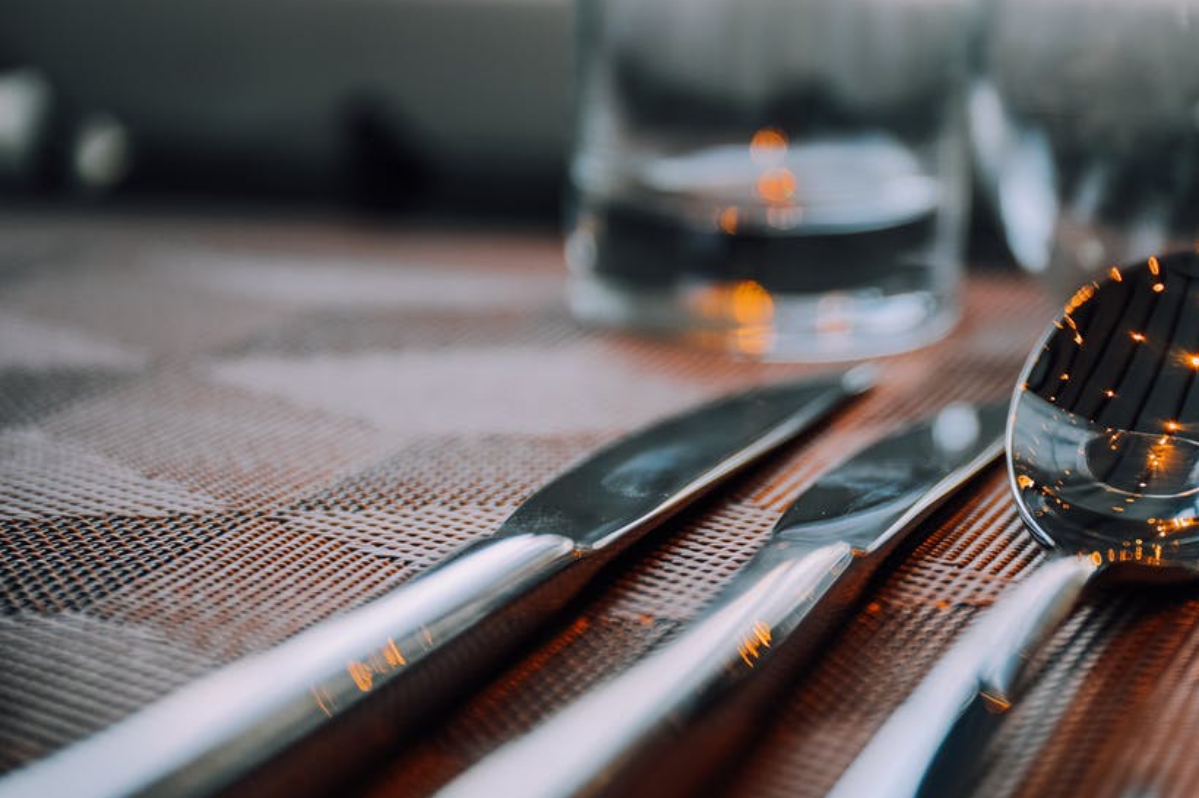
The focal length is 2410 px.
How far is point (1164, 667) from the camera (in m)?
0.274
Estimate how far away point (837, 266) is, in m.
0.399
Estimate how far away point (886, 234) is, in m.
0.403
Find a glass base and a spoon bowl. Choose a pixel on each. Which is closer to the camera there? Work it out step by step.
Glass base: pixel (771, 317), depth ≈ 39.6 cm
Spoon bowl: pixel (1188, 412), depth ≈ 30.2 cm
Compare the depths: 30.2 < 39.6
Answer: spoon bowl
